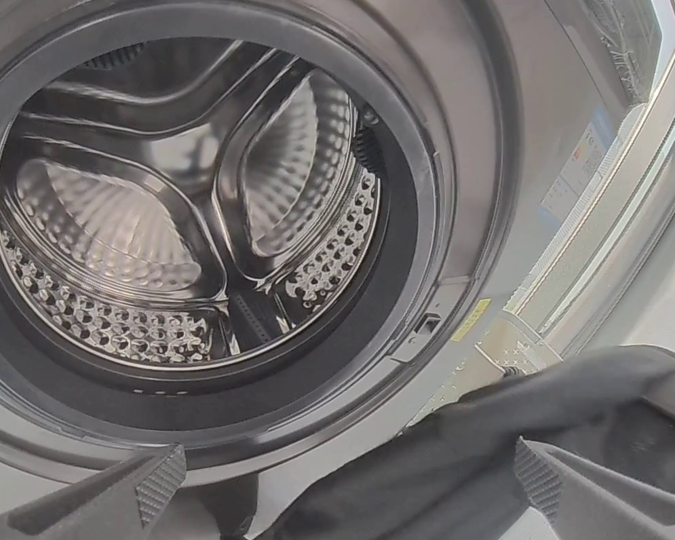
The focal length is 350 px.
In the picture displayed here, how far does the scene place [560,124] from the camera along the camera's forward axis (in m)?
0.23

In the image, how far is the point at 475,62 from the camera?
0.598ft

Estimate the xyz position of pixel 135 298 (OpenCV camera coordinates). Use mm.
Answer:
(-301, 43, 481)

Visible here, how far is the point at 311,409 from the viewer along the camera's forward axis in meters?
0.32

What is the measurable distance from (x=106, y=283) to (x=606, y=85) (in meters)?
0.61

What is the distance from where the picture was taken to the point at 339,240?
0.54 m

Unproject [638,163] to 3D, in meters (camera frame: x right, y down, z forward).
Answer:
(1.570, -0.558, 1.444)

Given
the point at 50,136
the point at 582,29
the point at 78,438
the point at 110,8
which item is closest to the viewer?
the point at 110,8

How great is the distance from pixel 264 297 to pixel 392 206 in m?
0.35

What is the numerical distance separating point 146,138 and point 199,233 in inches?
6.08

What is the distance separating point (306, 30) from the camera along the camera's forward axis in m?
0.14

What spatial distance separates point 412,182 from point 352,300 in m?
0.15

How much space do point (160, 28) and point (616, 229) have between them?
2.16 m

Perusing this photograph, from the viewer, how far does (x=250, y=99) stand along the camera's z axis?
408 millimetres

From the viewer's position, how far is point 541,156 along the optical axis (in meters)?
0.25

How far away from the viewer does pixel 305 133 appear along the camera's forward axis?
490 millimetres

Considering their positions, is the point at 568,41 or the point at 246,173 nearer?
the point at 568,41

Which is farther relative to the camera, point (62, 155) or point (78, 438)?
point (62, 155)

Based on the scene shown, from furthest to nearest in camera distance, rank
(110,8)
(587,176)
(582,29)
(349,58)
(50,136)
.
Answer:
(50,136), (587,176), (582,29), (349,58), (110,8)

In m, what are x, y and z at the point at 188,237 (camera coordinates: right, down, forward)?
(-0.215, -0.048, 0.486)

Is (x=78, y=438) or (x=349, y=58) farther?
(x=78, y=438)

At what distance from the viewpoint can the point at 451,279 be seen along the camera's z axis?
0.982 feet

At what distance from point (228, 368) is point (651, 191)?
2.22 meters
